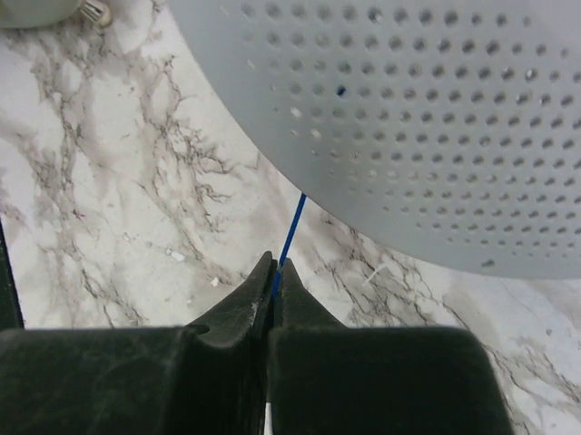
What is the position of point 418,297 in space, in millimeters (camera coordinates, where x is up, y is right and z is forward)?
(-62, 100, 284)

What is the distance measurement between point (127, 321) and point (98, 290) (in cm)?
4.1

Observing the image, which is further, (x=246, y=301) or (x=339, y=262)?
(x=339, y=262)

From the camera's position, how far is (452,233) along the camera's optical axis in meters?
0.078

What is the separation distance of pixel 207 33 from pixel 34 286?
0.359 m

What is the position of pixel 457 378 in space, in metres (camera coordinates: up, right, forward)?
(-0.014, 0.014, 0.030)

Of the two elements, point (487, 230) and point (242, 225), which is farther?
point (242, 225)

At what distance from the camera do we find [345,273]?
29.5 cm

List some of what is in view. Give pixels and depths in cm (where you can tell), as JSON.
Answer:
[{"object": "spool", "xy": [408, 119], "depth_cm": 6.3}, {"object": "thin blue cable", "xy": [291, 227]}]

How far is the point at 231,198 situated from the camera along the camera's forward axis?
0.323 meters

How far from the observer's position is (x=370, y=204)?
77 mm

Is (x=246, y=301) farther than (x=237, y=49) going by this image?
Yes

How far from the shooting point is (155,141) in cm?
34.7

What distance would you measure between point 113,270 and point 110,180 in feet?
0.289

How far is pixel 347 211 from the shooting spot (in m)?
0.081

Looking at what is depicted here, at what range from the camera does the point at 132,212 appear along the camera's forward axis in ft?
1.088

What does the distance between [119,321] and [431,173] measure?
0.314 meters

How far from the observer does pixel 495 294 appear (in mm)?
277
